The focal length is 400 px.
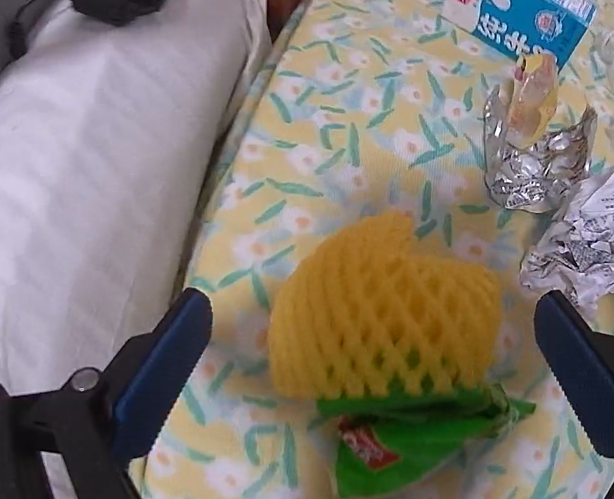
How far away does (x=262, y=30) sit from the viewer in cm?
26.1

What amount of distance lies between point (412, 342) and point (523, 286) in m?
0.107

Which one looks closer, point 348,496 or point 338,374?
point 338,374

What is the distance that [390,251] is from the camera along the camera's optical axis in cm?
13.0

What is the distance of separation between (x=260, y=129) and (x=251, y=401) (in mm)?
142

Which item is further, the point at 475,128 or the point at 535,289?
the point at 475,128

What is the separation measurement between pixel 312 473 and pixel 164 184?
0.495 feet

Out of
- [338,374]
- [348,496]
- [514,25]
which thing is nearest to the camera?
[338,374]

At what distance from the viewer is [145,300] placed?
7.07 inches

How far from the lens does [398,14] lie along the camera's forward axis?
0.261 meters

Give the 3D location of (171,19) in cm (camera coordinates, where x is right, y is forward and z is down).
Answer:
(-8.6, 20.0, -13.1)

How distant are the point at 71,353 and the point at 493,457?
18.9 cm

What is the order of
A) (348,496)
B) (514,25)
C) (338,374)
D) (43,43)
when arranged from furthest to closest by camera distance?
(514,25)
(43,43)
(348,496)
(338,374)

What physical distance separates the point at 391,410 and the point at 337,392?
21 millimetres

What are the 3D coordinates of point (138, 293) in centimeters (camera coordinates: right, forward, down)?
(-8.0, 17.6, 2.2)

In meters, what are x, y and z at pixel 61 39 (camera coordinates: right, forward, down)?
(-0.150, 0.178, -0.112)

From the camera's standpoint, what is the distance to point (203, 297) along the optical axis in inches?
4.44

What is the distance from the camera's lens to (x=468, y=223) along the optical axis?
199 millimetres

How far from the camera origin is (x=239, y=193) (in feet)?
0.660

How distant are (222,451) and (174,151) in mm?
147

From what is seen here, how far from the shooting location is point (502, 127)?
21.1 cm

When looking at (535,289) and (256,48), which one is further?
(256,48)

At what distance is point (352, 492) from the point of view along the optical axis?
0.136 m
